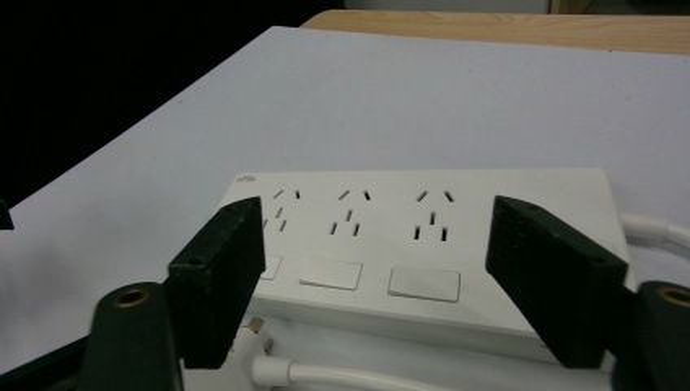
Input: What's the distance to the point at (x=669, y=131) from the camera position (m)? No need to be exact. Just the number.
Output: 0.20
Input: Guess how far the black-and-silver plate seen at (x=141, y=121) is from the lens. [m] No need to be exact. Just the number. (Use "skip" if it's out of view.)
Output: skip
Input: Camera-to-point at (x=534, y=321) range (m)? No need to be exact. Just the number.
Output: 0.08
Input: Give the pixel coordinates of the strip. (Use "skip" if it's out of view.)
Output: (x=422, y=245)
